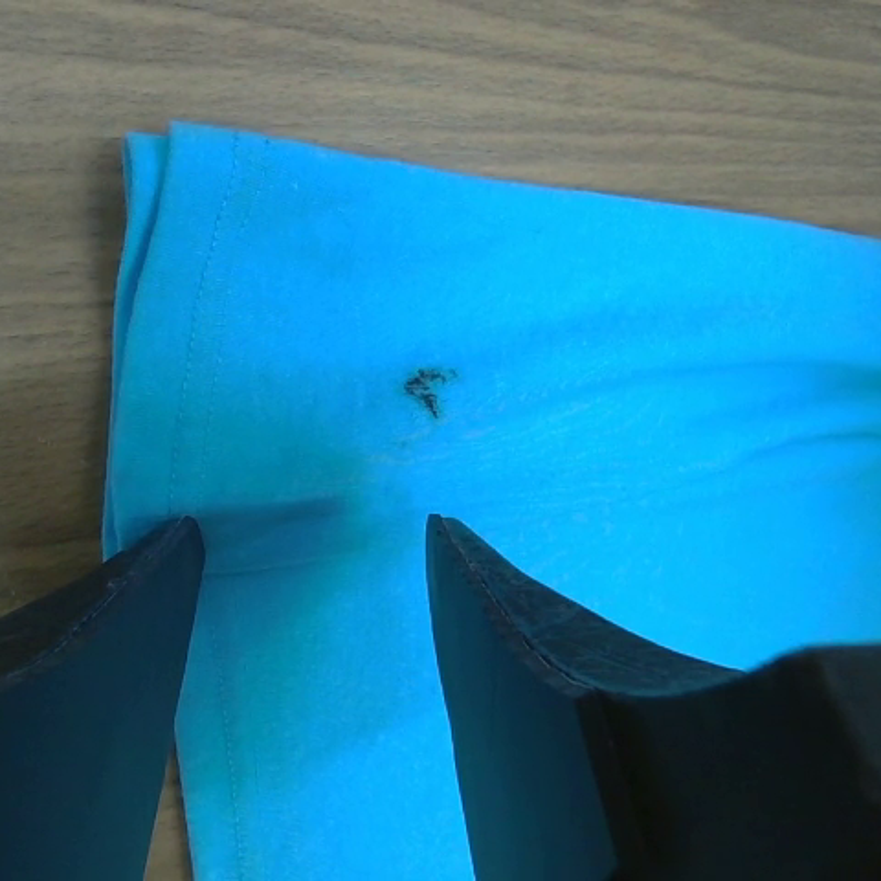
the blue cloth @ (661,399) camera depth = 8 inches.
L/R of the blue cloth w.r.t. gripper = Right.
